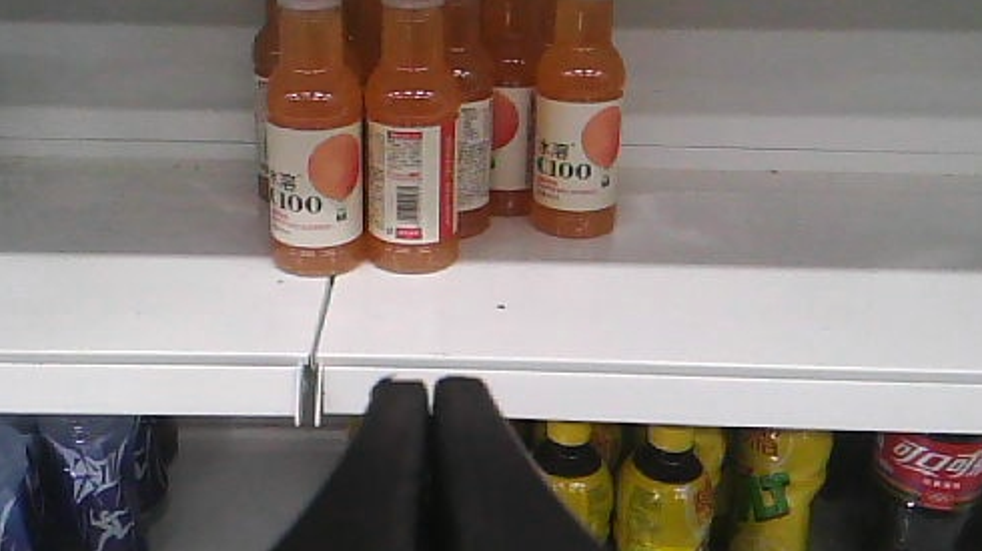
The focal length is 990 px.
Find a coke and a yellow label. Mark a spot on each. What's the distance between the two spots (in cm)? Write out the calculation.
Coke: pixel (930, 475), depth ≈ 73.7 cm
Yellow label: pixel (662, 519), depth ≈ 67.4 cm
Difference across the image ≈ 21.3 cm
Depth difference = 73.7 − 67.4 = 6.3 cm
Straight-line distance = √(difference across the image² + depth difference²) = √(21.3² + 6.3²) = 22.2 cm
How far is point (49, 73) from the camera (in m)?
0.86
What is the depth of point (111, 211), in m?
0.77
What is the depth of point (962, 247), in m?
0.72
